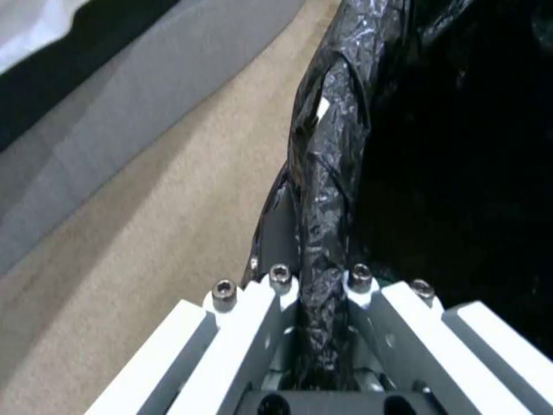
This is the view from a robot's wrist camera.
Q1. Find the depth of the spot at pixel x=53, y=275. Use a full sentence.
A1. Judging by eye, the spot at pixel x=53, y=275 is 48 cm from the camera.

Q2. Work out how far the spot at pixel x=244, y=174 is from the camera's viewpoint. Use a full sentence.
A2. In this image, the depth of the spot at pixel x=244, y=174 is roughly 60 cm.

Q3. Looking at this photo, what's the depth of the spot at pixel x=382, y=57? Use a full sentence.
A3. The distance from the camera to the spot at pixel x=382, y=57 is 13 cm.

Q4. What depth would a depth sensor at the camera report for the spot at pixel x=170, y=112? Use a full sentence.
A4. The spot at pixel x=170, y=112 appears at a camera distance of 63 cm.

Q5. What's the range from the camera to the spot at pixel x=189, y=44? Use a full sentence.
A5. The distance from the camera to the spot at pixel x=189, y=44 is 60 cm.

